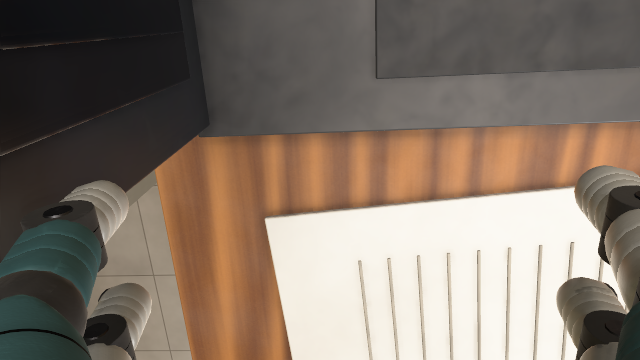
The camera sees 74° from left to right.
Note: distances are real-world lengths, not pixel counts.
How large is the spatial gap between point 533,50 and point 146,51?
25.3 centimetres

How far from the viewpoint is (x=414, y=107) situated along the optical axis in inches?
12.64

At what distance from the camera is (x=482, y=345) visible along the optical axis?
0.410 m

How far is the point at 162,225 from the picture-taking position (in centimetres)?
127.5

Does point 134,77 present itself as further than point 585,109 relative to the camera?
No

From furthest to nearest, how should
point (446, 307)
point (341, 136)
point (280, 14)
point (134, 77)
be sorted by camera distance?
point (446, 307), point (341, 136), point (280, 14), point (134, 77)

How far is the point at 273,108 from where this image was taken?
32.7 centimetres

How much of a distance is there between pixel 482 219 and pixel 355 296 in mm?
134

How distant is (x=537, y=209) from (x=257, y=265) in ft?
0.819

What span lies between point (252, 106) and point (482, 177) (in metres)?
0.197

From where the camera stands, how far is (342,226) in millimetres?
373

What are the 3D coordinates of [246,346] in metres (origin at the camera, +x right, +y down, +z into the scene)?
(-0.075, 0.169, 0.434)

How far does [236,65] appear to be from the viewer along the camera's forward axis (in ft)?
1.041

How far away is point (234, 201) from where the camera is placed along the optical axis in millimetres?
377

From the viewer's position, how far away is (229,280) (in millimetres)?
407

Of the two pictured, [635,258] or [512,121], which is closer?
[635,258]

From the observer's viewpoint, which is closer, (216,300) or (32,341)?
(32,341)

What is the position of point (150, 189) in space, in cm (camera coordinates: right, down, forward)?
(-48.9, 2.7, 123.4)

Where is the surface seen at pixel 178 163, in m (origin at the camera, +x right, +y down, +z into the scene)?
(-0.121, -0.014, 0.367)

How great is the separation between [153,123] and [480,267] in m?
0.294

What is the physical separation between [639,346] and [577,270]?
0.370 m

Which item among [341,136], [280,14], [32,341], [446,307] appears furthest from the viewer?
[446,307]

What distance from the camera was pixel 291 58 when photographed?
313 mm
